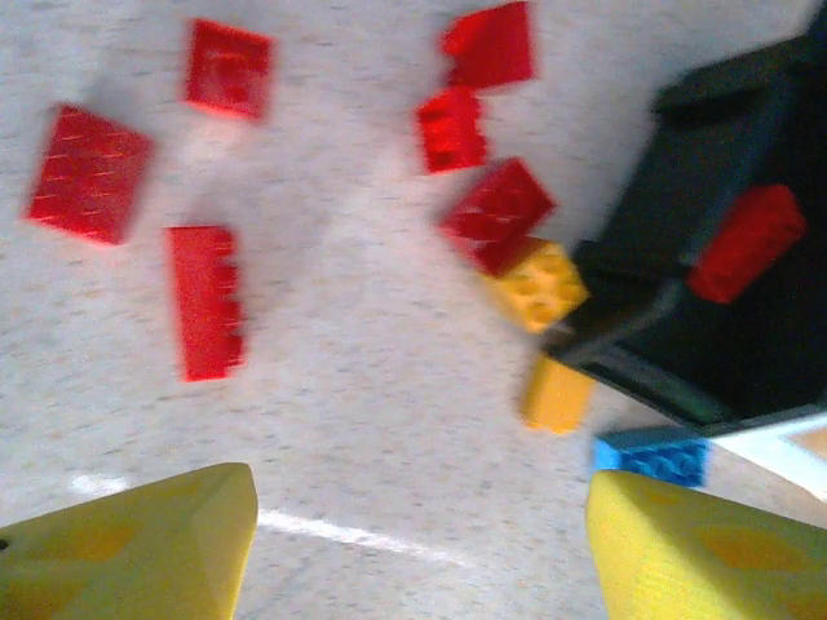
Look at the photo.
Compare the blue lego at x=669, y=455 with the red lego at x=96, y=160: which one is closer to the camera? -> the red lego
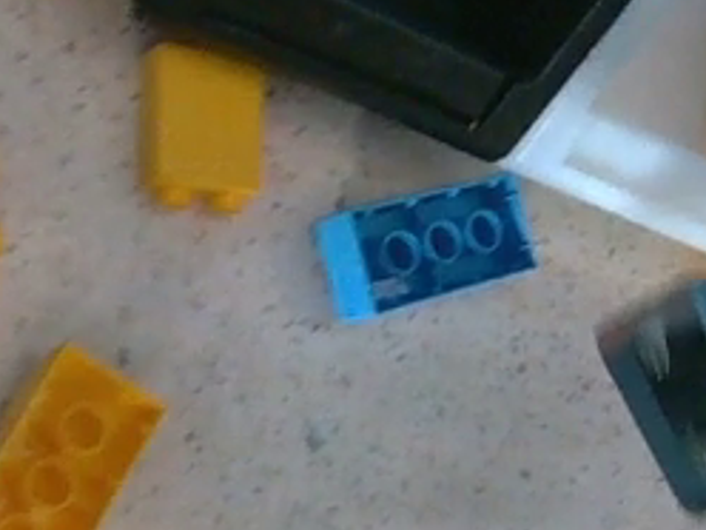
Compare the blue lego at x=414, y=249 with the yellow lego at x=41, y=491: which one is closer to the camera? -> the yellow lego
